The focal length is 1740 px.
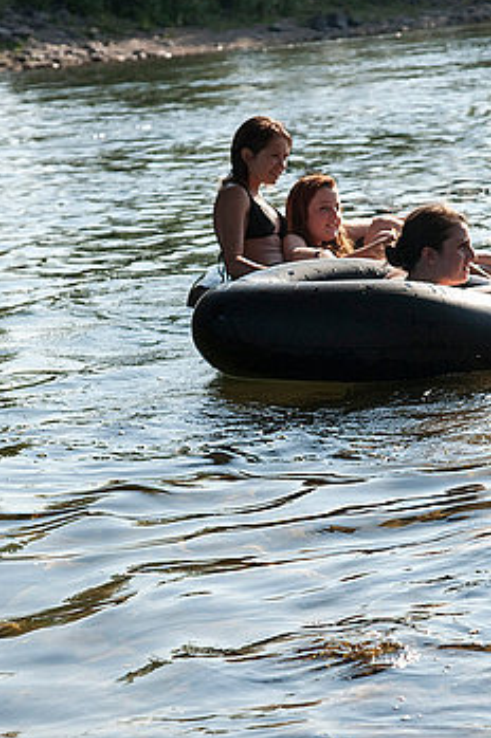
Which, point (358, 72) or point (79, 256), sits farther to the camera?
point (358, 72)

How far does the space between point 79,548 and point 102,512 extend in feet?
1.46

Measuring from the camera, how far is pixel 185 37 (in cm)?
3944

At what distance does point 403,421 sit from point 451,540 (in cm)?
188

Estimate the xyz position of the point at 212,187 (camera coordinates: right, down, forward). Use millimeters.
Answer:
(-305, -1702, 16386)

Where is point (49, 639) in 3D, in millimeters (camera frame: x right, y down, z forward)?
(-590, 816, 5220)

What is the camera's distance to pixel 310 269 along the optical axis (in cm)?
859

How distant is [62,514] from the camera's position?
21.6 feet

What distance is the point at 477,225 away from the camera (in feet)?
42.6

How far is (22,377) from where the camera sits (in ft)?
30.2

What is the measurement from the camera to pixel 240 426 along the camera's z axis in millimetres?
7842

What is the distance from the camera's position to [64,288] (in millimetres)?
11799

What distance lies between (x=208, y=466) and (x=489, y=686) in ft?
9.27

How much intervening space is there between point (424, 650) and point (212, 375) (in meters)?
4.27

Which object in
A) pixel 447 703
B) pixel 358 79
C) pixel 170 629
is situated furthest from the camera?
pixel 358 79

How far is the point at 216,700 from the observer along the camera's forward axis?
4.61 m

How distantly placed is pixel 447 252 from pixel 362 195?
20.4ft

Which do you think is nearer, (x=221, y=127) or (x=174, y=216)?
(x=174, y=216)

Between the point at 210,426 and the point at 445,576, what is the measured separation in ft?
8.64

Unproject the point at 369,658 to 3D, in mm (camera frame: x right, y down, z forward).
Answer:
(343, 804, 4778)

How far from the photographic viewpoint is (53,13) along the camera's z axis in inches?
1595

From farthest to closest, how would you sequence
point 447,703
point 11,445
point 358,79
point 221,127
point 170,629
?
point 358,79
point 221,127
point 11,445
point 170,629
point 447,703

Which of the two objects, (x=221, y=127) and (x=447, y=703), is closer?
(x=447, y=703)
